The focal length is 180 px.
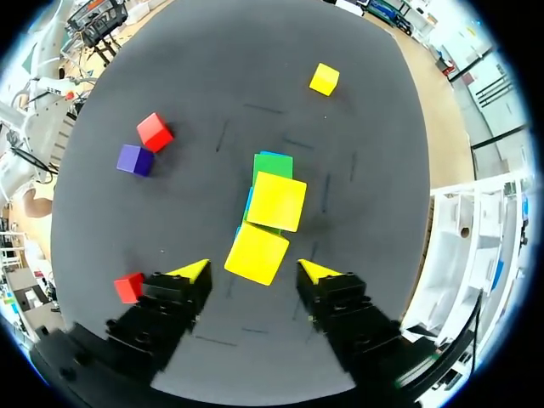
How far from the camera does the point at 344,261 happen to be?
0.19 m

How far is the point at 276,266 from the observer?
0.10 meters

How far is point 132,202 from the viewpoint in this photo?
182mm

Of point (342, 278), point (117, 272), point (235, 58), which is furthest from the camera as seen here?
point (235, 58)

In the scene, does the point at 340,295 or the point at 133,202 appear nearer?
the point at 340,295

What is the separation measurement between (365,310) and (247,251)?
7.2 centimetres

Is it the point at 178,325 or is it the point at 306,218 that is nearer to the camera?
the point at 178,325

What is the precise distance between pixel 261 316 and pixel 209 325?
0.07m

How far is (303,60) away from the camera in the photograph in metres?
0.21

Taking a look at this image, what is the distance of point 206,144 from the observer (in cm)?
19.3

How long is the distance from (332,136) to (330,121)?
22 mm

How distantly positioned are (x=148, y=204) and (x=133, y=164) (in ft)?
0.17

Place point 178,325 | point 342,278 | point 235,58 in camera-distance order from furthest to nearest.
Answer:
1. point 235,58
2. point 342,278
3. point 178,325

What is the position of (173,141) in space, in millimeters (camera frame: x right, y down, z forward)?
(-104, -68, 191)

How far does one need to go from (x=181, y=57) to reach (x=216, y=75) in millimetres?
88

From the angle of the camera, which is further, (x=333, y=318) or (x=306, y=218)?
(x=306, y=218)

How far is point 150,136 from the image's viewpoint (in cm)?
16.0

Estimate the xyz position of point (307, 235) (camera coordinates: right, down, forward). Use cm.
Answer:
(5.2, 4.2, 19.0)

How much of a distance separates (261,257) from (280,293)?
11.4 cm

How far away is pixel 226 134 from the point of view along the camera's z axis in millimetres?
195

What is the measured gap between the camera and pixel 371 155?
20.4cm

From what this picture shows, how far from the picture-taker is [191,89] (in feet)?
0.65

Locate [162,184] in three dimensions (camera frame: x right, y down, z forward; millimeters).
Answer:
(-112, -15, 186)
